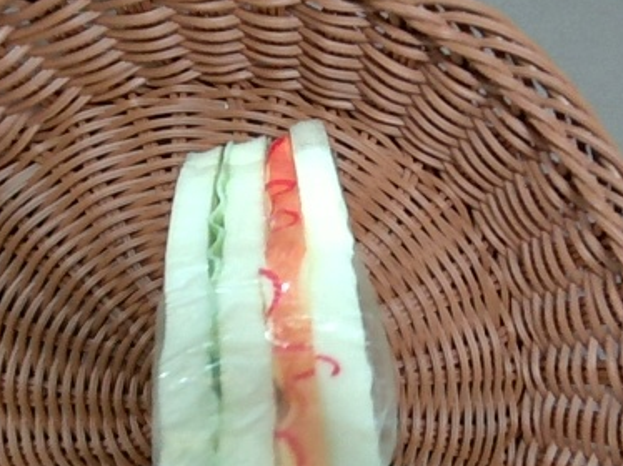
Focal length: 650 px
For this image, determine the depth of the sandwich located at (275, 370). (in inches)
5.4 in.
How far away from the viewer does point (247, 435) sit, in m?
0.131 m.
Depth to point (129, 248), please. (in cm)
22.8 cm.
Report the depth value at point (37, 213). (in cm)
22.7 cm.
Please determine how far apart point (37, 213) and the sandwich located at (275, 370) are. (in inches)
5.1 in.
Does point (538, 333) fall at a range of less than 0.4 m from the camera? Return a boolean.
True
